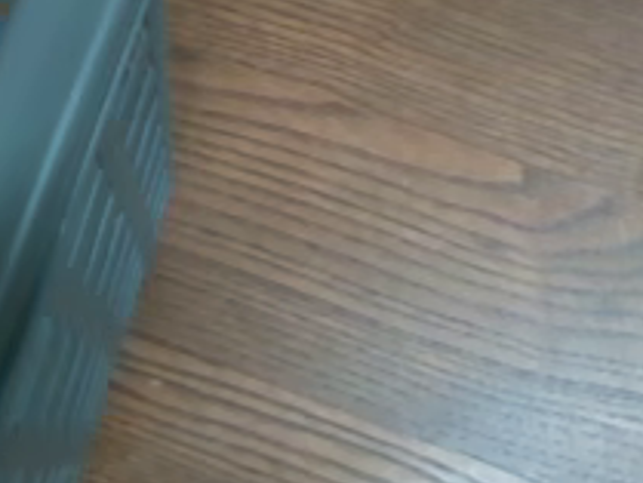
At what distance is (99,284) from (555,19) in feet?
0.781

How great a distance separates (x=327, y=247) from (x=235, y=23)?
106 millimetres

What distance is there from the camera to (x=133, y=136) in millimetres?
292

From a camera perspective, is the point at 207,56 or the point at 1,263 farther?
the point at 207,56

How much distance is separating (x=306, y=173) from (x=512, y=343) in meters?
0.109

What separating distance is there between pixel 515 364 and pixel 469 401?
24 mm

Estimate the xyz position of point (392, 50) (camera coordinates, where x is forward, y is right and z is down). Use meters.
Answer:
(0.430, 0.030, -0.081)

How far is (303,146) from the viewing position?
1.377ft

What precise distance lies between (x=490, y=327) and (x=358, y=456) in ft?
0.244

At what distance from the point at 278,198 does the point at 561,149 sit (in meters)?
0.120

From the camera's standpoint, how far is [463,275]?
40.9cm

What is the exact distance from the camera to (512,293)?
0.407 meters

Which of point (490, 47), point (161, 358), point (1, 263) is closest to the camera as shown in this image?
point (1, 263)

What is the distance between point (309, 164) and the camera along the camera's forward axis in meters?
0.418

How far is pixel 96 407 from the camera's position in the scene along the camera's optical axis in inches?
14.74

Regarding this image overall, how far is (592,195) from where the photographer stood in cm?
41.6

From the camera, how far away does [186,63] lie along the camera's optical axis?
428 millimetres

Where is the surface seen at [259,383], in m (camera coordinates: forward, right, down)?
(0.399, -0.025, 0.057)

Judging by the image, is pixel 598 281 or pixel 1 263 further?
pixel 598 281

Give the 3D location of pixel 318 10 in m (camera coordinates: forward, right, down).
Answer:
(0.433, -0.001, -0.098)

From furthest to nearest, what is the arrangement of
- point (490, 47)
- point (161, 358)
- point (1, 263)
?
point (490, 47)
point (161, 358)
point (1, 263)

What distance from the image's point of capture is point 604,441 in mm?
395

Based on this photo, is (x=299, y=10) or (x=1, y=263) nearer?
(x=1, y=263)
